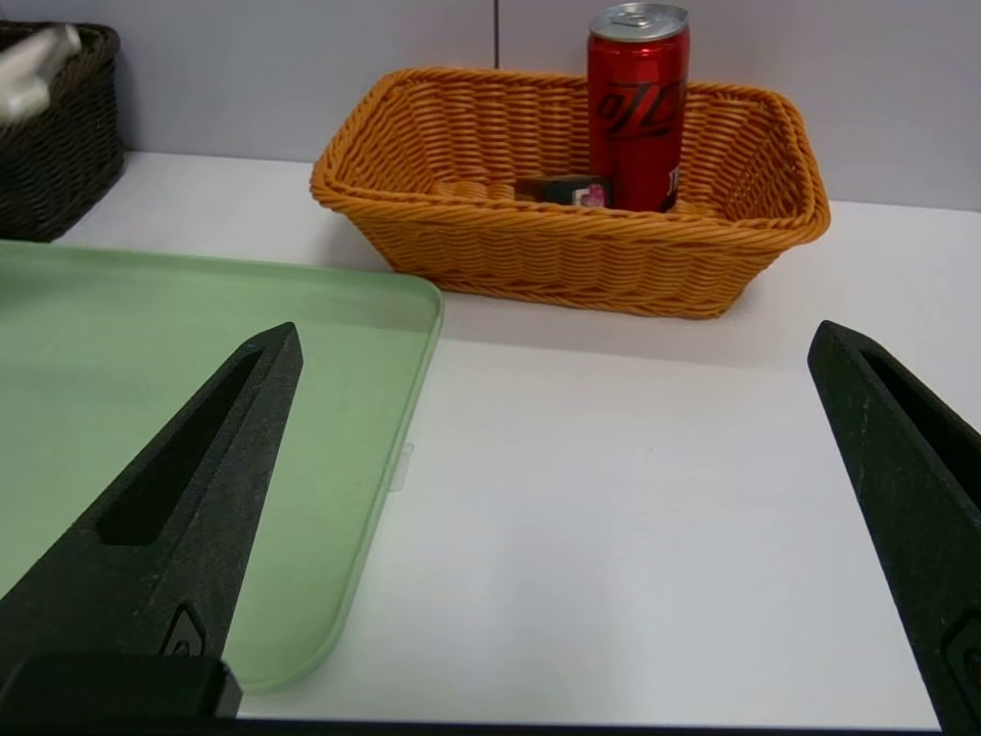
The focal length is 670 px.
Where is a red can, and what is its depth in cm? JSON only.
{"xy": [638, 49], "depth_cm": 34.7}
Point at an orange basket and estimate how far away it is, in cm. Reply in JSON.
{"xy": [452, 131], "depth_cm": 51.4}
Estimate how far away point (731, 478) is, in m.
0.336
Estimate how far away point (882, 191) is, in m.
0.520
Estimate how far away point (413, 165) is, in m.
0.504
